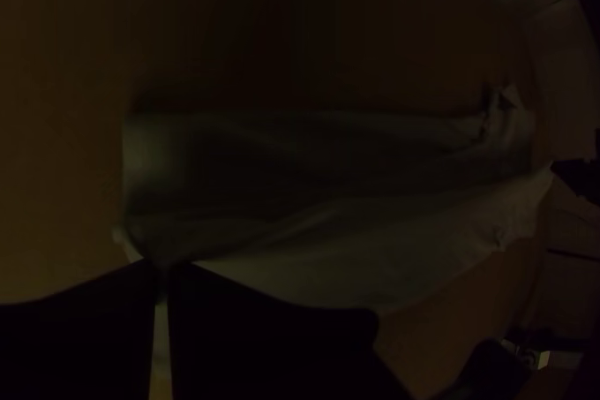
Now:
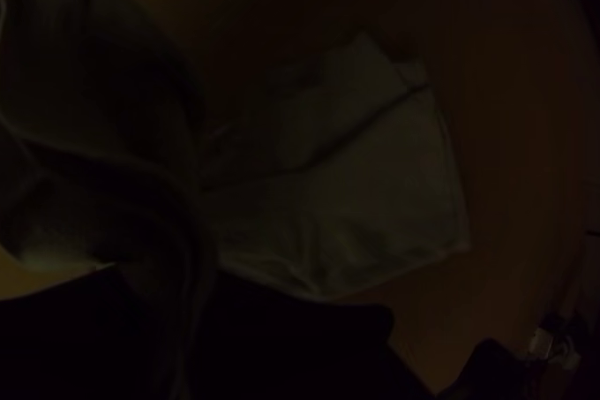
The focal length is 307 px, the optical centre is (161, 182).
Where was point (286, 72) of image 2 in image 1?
[341, 97]
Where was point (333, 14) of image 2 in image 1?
[381, 37]
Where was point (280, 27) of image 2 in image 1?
[333, 41]
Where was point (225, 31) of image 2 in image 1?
[274, 32]
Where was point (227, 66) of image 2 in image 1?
[276, 78]
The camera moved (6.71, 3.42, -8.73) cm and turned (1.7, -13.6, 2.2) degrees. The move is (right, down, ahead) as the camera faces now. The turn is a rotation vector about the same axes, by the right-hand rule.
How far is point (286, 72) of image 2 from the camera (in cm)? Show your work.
Match in image 1: (341, 97)
Lens distortion: too large to triangulate
Depth: about 25.5 cm
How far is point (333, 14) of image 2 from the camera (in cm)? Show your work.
Match in image 1: (381, 37)
Lens distortion: too large to triangulate
Depth: about 24.4 cm
